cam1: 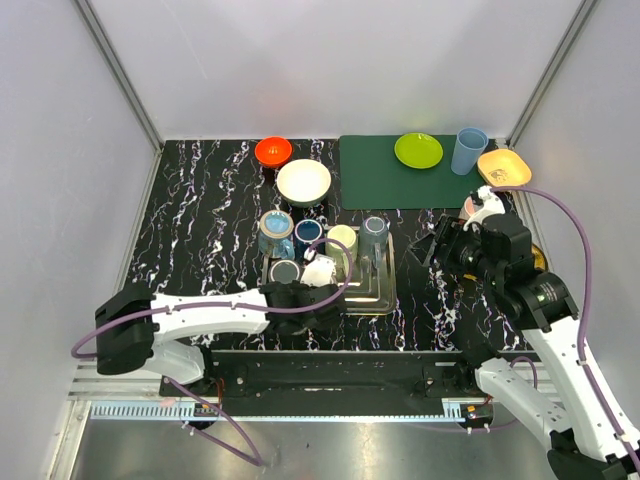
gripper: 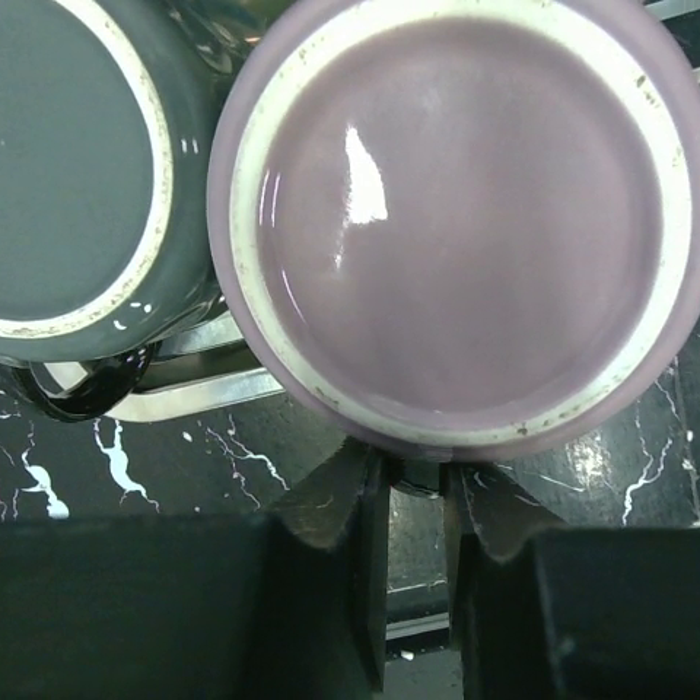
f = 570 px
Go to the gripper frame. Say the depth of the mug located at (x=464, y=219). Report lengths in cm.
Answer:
8.8 centimeters
